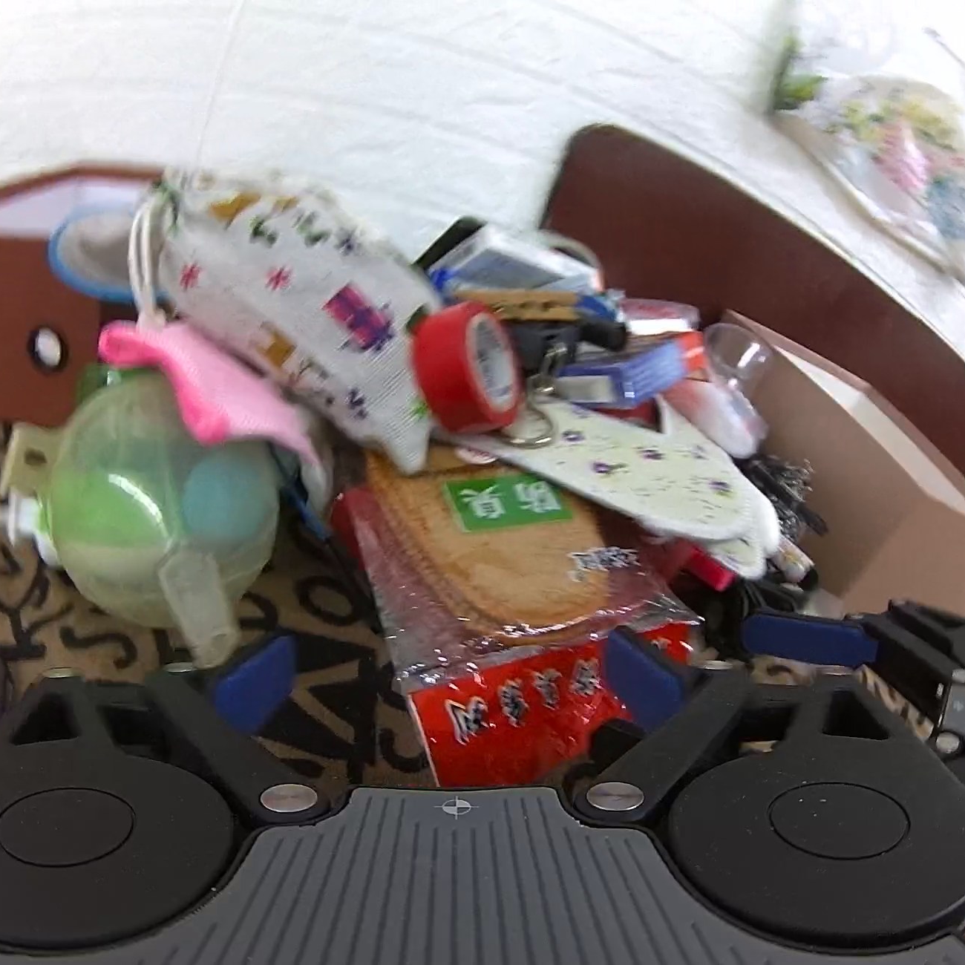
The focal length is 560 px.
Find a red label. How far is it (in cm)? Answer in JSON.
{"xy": [504, 705], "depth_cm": 14.9}
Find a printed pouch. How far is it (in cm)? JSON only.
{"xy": [296, 312], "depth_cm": 17.0}
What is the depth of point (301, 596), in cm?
22.2
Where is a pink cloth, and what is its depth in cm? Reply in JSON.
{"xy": [207, 386], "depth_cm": 14.6}
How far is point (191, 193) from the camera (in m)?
0.159
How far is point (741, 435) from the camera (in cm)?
30.6
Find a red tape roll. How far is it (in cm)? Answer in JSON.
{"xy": [467, 367], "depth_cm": 18.3}
